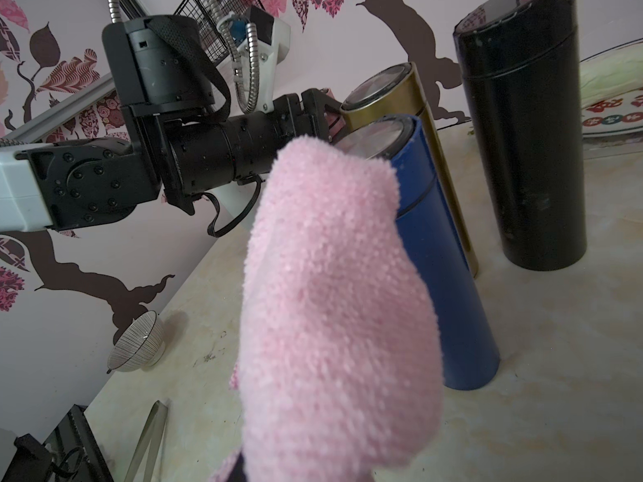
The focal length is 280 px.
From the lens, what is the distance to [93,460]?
42.7 cm

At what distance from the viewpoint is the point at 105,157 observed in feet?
0.636

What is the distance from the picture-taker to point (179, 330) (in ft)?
1.855

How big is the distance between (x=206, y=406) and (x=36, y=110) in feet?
2.185

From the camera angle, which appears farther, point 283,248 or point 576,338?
point 576,338

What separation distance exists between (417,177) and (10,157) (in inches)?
10.68

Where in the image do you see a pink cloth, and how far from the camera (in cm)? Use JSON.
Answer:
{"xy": [339, 294], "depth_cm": 5.7}

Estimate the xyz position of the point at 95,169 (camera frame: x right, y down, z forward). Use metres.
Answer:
(-0.172, -0.051, 0.193)

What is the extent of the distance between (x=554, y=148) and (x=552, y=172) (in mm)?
19

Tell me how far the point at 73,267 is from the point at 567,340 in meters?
0.829

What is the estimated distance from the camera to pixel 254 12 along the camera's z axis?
9.79 inches

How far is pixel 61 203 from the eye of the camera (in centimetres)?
19.2

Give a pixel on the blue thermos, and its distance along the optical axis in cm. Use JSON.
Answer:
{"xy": [446, 272], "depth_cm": 18.2}

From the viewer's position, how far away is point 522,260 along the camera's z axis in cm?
29.8

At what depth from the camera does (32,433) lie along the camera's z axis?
52.3 centimetres

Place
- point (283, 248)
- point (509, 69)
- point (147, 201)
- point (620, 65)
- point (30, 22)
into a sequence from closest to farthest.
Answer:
point (283, 248), point (509, 69), point (147, 201), point (620, 65), point (30, 22)

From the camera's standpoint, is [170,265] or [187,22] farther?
[170,265]

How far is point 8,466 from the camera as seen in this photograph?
287 mm

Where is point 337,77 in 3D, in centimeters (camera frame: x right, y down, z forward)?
(3.4, -34.5, 62.3)
